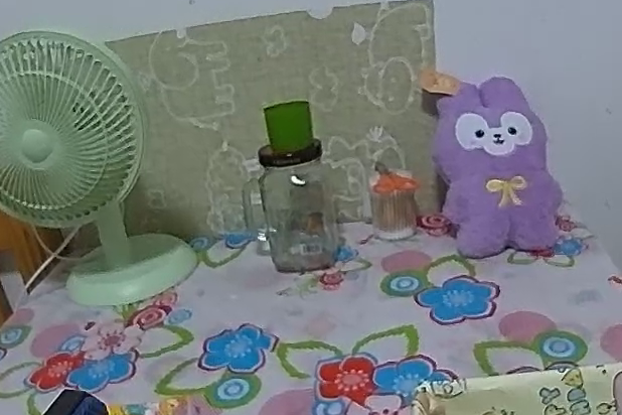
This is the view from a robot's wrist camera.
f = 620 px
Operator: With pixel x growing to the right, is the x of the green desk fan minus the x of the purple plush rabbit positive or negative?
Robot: negative
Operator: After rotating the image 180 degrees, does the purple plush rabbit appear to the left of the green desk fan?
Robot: yes
